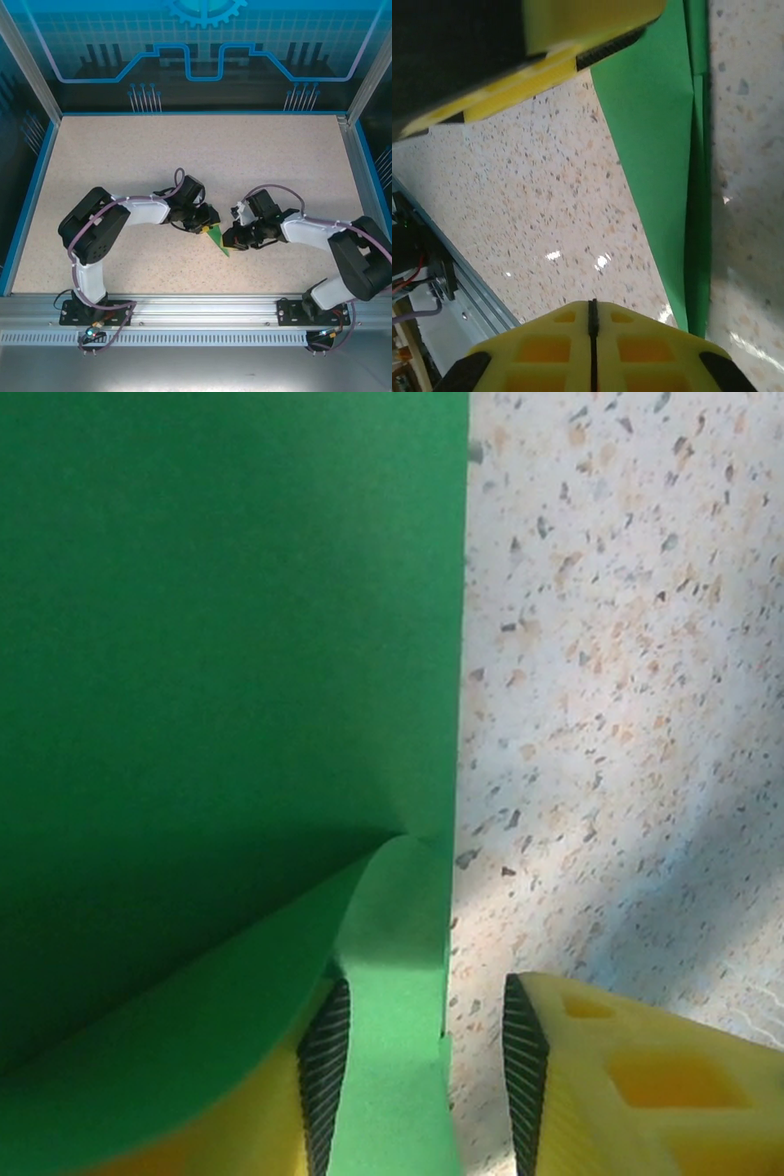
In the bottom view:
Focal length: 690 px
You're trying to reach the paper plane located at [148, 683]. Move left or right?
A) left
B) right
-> A)
